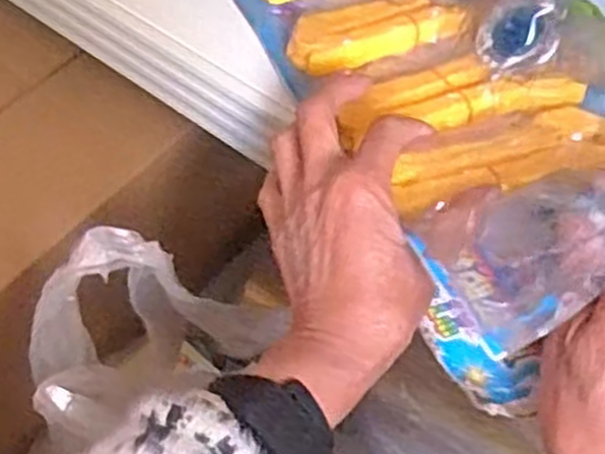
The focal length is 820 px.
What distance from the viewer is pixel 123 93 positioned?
60.7 centimetres

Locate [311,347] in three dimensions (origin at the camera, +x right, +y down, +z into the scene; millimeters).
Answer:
(3, 52, 357)

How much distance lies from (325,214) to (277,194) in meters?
0.045

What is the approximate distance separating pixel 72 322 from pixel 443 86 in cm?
23.4

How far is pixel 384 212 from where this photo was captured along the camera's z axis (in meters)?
0.371

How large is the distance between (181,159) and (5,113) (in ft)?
0.467

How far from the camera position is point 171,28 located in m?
0.495

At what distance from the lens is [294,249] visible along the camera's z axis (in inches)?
15.58

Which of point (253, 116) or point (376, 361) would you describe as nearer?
point (376, 361)

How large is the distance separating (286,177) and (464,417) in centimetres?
27.8

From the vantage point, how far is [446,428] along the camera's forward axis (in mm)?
603

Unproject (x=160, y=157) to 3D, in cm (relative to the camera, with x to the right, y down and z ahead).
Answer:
(-10.1, -4.9, 57.5)

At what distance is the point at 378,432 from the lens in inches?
24.35

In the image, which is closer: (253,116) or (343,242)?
(343,242)

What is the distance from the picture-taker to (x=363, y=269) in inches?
14.49

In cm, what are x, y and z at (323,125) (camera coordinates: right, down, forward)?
(1.0, -5.0, 40.1)

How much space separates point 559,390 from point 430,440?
0.277 metres

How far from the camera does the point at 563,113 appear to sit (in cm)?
45.6

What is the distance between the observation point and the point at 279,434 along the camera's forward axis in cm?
32.8

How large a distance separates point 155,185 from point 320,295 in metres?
0.245
